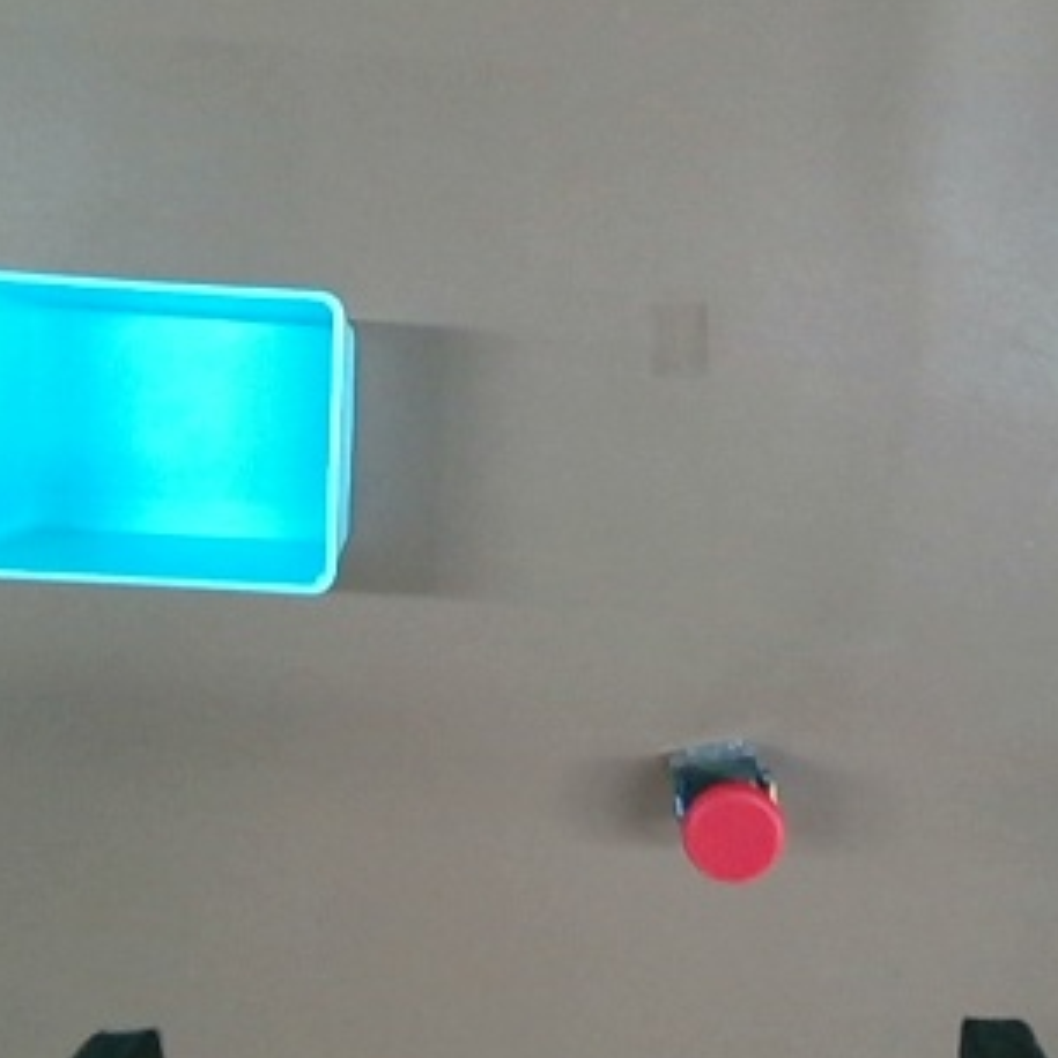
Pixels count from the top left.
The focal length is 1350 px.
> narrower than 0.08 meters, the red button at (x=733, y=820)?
Yes
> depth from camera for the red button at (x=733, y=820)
Around 20.2 inches
